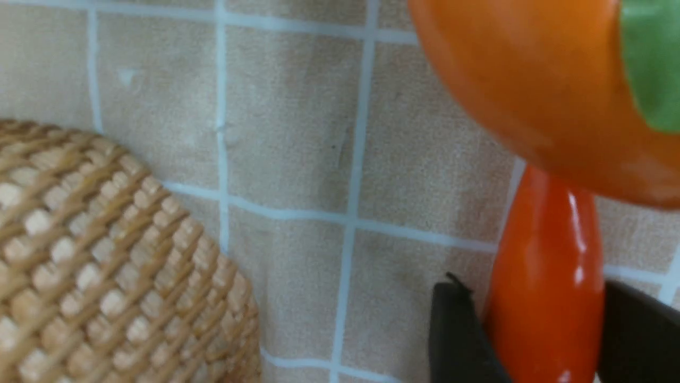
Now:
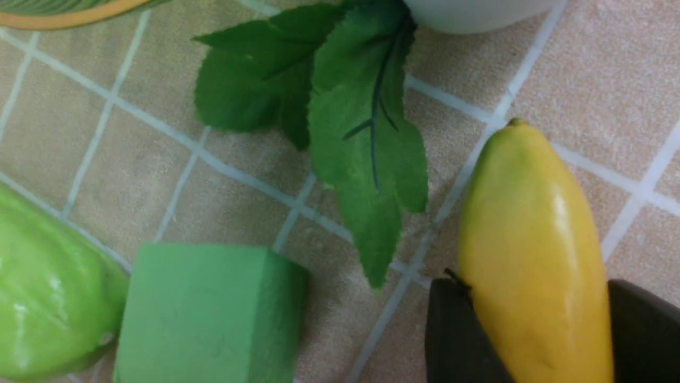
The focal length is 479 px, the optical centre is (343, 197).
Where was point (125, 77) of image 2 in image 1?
out of view
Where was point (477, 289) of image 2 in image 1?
moved
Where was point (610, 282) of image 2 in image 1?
on the gripper
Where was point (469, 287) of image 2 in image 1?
on the gripper
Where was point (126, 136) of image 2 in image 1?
out of view
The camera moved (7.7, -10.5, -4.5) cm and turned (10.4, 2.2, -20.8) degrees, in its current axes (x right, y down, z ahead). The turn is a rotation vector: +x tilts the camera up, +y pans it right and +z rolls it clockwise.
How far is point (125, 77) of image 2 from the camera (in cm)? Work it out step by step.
Same point in image 1: out of view, so can't triangulate
Depth by eye ≈ 15.6 cm
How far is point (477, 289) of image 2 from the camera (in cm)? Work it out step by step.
Same point in image 1: it moved, so can't triangulate
Depth by eye ≈ 10.1 cm
